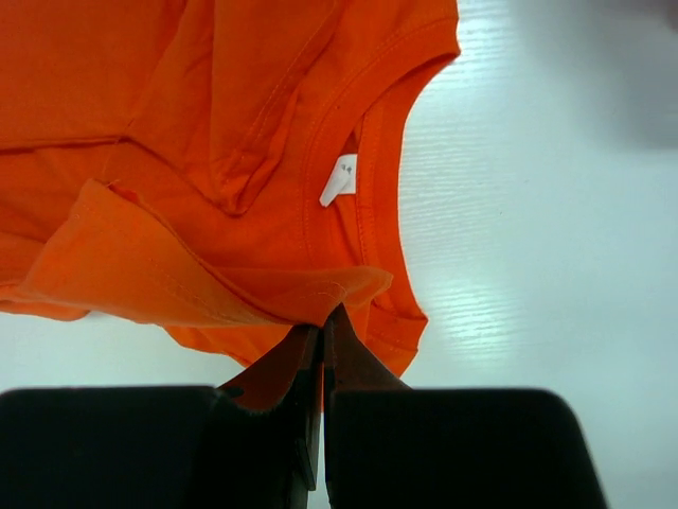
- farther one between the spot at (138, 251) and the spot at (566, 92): The spot at (566, 92)
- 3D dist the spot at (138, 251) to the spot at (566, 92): 26.2 centimetres
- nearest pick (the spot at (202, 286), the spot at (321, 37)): The spot at (202, 286)
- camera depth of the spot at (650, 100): 26.2 centimetres
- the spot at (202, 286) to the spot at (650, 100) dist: 29.1 centimetres
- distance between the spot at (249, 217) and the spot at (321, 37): 11.5 centimetres
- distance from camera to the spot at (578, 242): 28.1 centimetres
